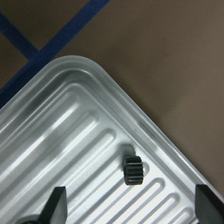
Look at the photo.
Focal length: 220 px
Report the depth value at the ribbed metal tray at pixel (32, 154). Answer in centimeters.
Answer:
17 centimeters
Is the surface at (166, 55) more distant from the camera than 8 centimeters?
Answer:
yes
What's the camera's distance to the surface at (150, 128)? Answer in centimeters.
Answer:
18 centimeters
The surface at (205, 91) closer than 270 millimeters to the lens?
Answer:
yes
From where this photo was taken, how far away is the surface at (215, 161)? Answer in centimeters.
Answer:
19 centimeters
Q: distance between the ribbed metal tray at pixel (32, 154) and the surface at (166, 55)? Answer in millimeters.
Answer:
131 millimeters
